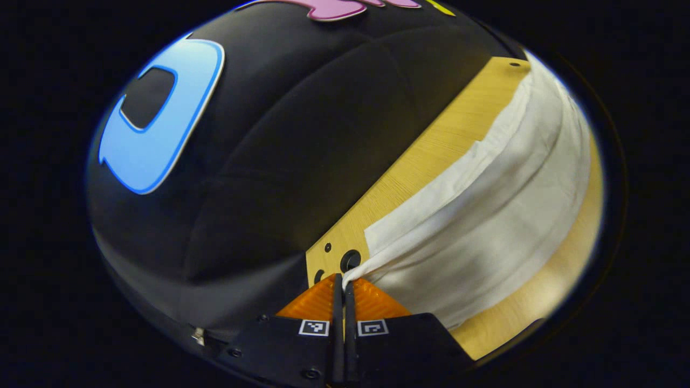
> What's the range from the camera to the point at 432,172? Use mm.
256
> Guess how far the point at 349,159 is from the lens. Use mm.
274
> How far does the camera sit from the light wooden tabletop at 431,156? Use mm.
272
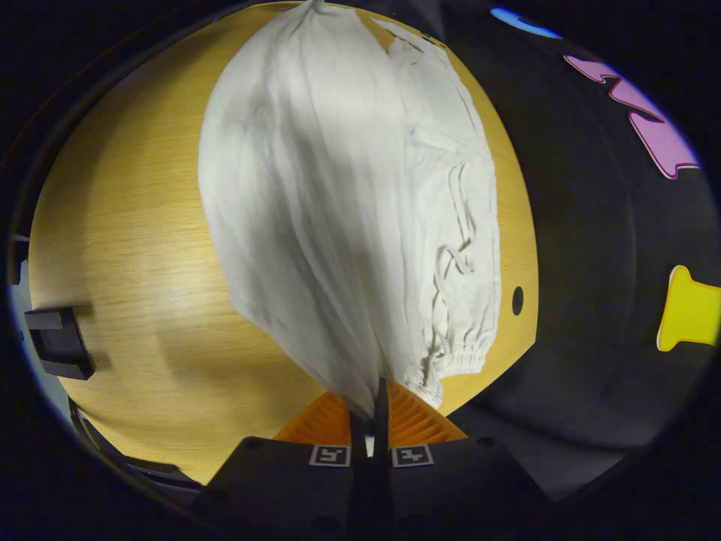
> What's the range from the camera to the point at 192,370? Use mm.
117
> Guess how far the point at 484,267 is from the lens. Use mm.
268
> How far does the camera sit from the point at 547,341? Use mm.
394
